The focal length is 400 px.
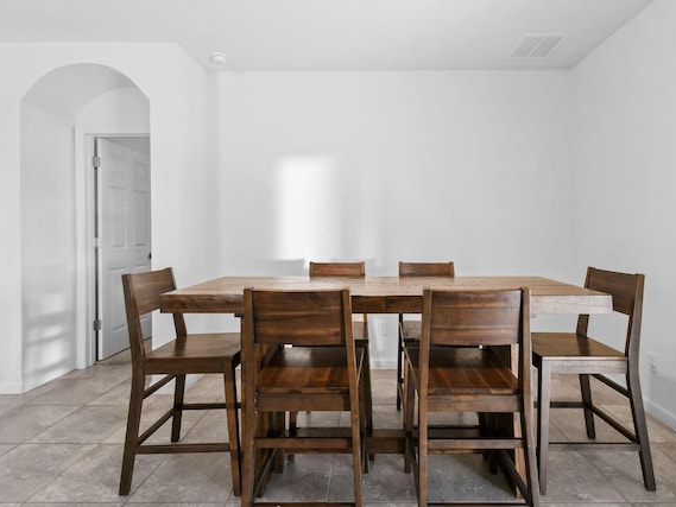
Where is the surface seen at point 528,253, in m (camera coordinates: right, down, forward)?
(1.66, 0.00, 3.51)

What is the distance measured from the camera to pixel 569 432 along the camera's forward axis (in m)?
2.25

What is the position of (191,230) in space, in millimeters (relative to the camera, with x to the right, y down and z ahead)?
(-1154, -178, 3197)

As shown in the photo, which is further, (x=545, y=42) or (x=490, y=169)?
(x=490, y=169)

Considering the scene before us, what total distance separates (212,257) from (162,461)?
183 cm

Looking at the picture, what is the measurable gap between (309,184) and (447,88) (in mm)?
1469

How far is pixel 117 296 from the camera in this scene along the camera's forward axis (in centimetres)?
384

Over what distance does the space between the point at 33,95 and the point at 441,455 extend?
12.2ft

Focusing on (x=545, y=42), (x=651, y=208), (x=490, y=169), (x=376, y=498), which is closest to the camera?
(x=376, y=498)

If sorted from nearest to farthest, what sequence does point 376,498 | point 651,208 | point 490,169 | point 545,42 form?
point 376,498 → point 651,208 → point 545,42 → point 490,169

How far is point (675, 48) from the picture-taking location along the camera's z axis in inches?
91.2

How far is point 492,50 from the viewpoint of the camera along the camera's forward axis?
10.3ft

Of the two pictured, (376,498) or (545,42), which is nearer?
(376,498)

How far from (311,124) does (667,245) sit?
2.71 m

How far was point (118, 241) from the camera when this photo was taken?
3.84m

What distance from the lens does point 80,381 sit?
10.5 feet

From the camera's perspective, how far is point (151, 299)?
184cm

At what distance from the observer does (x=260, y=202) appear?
358 cm

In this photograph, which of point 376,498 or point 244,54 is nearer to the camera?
point 376,498

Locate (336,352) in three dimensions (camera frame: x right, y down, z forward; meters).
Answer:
(-0.01, 0.45, 1.84)

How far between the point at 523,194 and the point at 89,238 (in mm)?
3805

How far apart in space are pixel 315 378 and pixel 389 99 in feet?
9.06

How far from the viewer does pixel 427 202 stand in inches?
139
